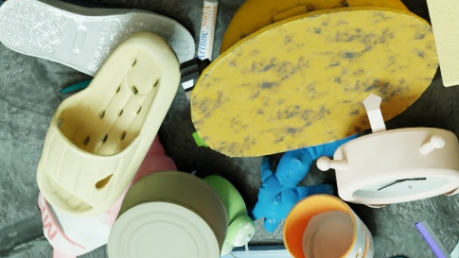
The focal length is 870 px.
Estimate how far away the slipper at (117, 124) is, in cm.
96.3
